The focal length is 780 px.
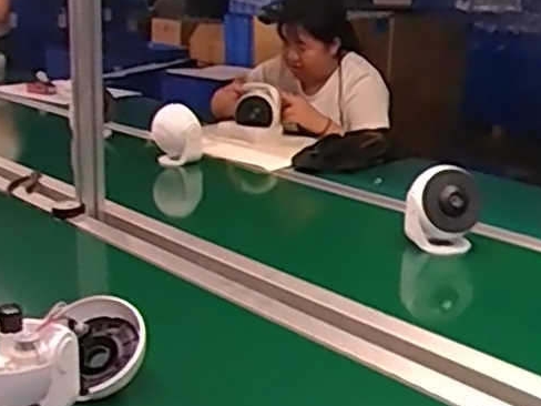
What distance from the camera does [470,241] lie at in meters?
1.280

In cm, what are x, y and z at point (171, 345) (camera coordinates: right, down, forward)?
(-12.1, 17.4, 95.4)

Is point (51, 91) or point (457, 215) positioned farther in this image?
point (51, 91)

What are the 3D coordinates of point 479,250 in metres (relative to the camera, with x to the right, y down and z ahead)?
(0.339, 0.076, 1.273)

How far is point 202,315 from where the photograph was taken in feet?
3.490

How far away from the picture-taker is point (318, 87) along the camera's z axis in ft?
7.535

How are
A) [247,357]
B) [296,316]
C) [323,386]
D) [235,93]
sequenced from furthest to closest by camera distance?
[235,93], [296,316], [247,357], [323,386]

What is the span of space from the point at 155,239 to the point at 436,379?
0.572 meters

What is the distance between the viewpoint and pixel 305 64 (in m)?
2.166

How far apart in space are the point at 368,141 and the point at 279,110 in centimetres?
35.9

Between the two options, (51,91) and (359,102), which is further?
(51,91)

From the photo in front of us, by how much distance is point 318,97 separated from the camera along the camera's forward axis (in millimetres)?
2302

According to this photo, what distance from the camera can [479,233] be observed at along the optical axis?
4.158ft

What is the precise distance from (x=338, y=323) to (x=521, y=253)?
383 mm

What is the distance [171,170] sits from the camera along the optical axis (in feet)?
6.067

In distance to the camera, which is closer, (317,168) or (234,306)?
(234,306)

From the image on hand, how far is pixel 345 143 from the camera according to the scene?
1764 mm

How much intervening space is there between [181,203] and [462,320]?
78.0 cm

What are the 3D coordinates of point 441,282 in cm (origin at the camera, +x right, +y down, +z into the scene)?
(28.0, 13.0, 128.4)

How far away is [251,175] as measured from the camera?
1967 mm

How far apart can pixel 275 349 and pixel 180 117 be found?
1.016 meters

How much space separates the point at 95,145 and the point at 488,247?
0.712m

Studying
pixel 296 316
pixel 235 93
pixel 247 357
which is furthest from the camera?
pixel 235 93
